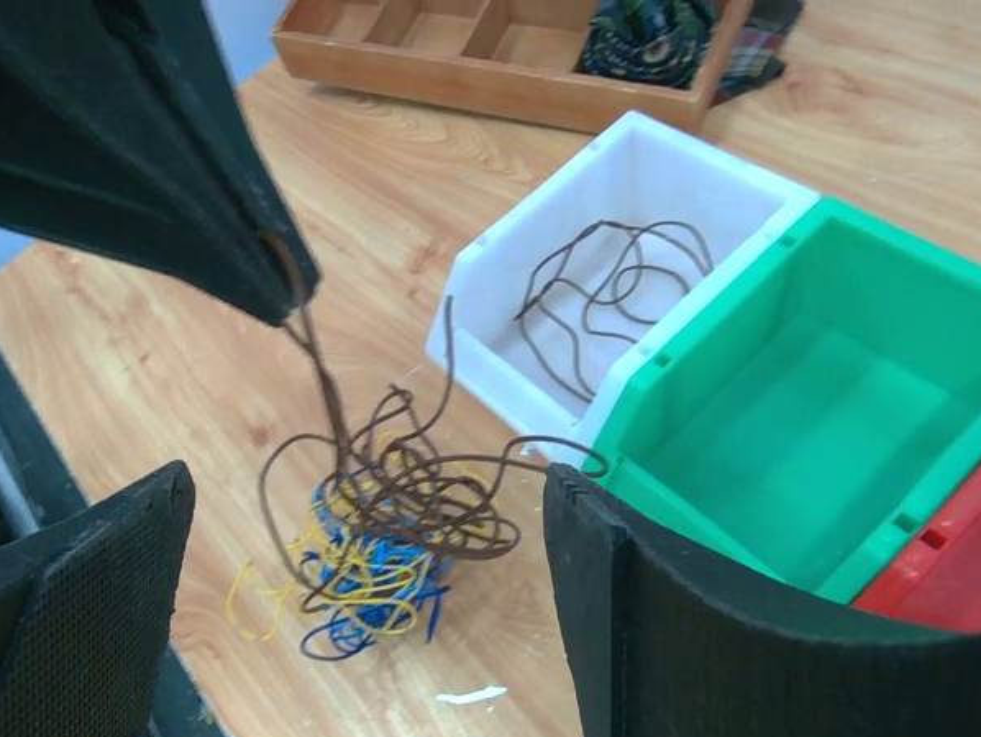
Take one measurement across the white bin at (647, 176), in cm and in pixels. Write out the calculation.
True size ~ 18.7 cm
Edge pixels: (478, 398), (713, 146)
Apparent size = sqrt((713 - 478)**2 + (398 - 146)**2) = 345 px
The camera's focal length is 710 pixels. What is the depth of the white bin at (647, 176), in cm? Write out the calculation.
Depth = focal length * true size / apparent size = 710 * 18.7 / 345 = 38.5 cm
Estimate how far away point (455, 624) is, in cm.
36.7
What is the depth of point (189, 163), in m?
0.136
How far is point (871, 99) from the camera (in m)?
0.466
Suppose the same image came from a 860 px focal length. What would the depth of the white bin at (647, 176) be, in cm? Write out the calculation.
Depth = focal length * true size / apparent size = 860 * 18.7 / 345 = 46.6 cm
